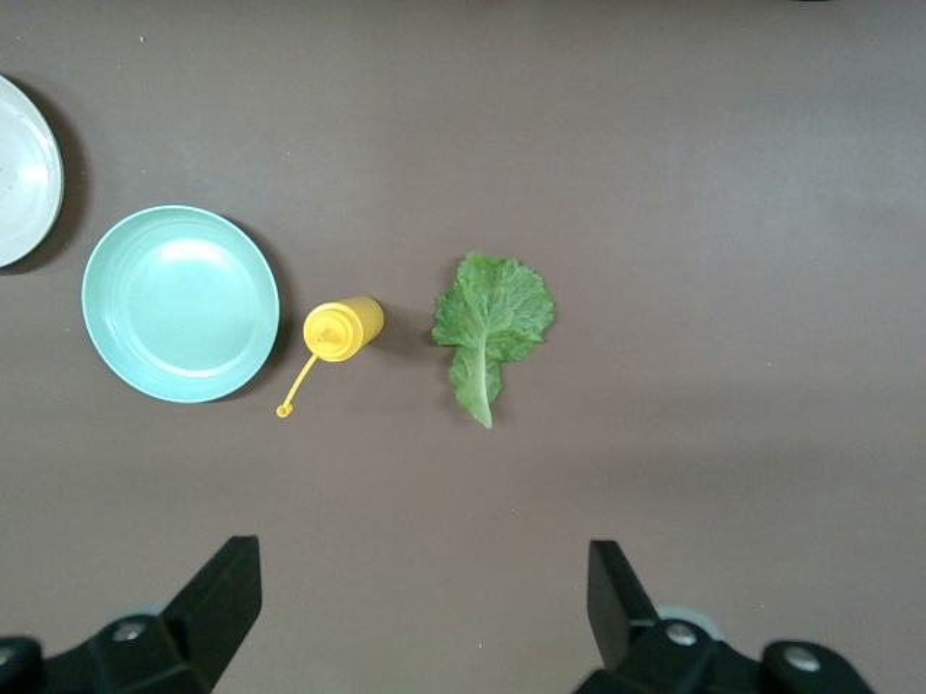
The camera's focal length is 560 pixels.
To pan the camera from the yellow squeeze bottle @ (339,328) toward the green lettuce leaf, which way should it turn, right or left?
Right

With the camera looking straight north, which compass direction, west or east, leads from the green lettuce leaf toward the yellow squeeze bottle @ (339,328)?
West

